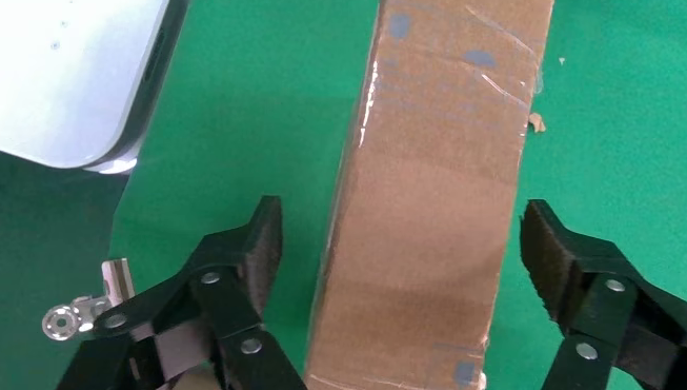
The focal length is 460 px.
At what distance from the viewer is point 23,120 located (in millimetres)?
396

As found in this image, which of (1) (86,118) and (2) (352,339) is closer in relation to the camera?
(2) (352,339)

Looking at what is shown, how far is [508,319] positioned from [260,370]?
1.112 ft

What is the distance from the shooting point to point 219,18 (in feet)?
1.29

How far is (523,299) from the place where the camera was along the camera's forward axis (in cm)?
37.5

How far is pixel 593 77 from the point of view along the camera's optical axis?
0.38 m

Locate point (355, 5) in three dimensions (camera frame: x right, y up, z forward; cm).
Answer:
(1.0, 16.0, 38.7)

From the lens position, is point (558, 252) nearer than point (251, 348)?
No

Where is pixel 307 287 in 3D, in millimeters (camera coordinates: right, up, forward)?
(-29, -77, 387)

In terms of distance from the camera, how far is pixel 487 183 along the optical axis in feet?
0.47

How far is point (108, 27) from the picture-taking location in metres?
0.40

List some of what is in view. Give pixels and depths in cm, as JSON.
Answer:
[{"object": "box", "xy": [444, 147], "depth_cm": 14.5}]

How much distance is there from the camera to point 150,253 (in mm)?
394

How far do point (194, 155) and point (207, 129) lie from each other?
2.5cm

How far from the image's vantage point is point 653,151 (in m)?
0.37

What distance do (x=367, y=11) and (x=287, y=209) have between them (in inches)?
7.08

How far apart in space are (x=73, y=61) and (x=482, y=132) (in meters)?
0.38

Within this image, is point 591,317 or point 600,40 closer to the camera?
point 591,317
